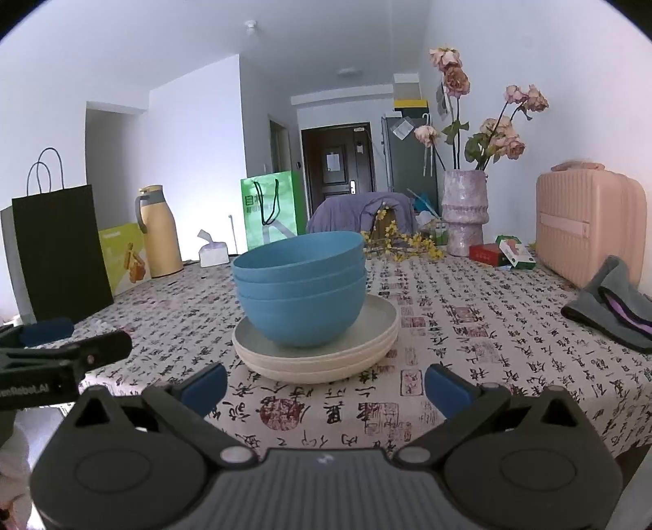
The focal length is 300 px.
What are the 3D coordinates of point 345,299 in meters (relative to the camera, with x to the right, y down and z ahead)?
(0.020, 0.005, 0.340)

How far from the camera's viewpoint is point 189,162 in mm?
3217

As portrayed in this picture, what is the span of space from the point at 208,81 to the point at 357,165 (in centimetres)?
308.3

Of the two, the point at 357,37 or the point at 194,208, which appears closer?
the point at 357,37

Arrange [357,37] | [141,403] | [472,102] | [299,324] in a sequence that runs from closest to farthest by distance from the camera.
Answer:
[141,403]
[299,324]
[472,102]
[357,37]

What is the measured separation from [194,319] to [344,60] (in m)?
4.18

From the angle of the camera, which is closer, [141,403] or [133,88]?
[141,403]

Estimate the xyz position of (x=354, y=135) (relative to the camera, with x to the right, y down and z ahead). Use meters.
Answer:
(0.502, -2.887, 4.969)

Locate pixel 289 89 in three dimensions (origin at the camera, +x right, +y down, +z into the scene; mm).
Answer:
(-616, -3400, 4178)

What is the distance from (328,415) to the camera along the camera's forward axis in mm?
287

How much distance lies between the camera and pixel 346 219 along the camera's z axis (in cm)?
163.2

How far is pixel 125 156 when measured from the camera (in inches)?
130.82

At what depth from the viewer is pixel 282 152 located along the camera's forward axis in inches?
176.96

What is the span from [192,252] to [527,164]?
369.7 cm

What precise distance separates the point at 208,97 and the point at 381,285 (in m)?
3.62

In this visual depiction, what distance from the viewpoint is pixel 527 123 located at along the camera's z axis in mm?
876

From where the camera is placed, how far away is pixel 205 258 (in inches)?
41.09

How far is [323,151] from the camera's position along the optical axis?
517.7 cm

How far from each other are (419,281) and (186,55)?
146.05 inches

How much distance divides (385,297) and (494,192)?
131.6 cm

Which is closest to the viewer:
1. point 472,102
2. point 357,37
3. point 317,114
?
point 472,102

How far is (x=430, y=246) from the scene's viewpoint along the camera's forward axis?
2.721ft

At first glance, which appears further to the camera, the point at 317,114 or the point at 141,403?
the point at 317,114
